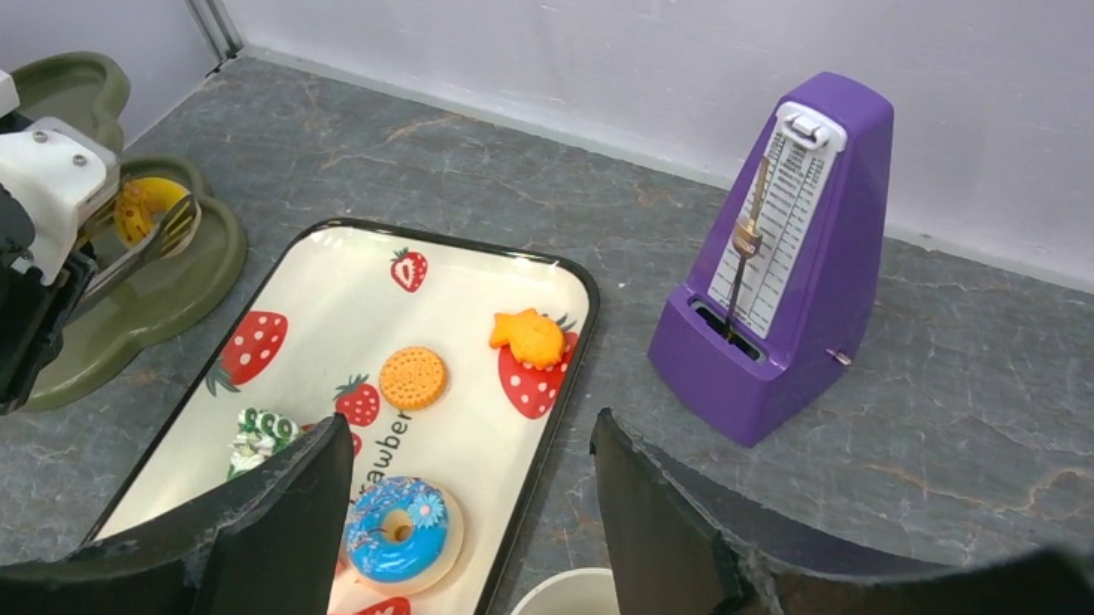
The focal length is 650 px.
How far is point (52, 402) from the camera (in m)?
0.503
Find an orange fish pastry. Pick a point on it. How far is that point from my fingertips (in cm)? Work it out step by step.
Where the fingertips would meet: pixel (472, 428), depth ≈ 15.0 cm
Orange fish pastry: pixel (527, 332), depth ≈ 44.5 cm
Ahead = object depth − fingertip depth = 44.5 − 15.0 = 29.5 cm
Right of the fingertips ≈ 3.5 cm
Down from the fingertips ≈ -3.3 cm
Total distance = √(ahead² + right² + down²) = √(29.5² + 3.5² + (-3.3)²) = 29.9 cm
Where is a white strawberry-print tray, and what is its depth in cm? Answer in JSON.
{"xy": [378, 287], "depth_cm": 51.3}
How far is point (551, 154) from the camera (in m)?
0.573
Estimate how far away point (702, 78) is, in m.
0.487
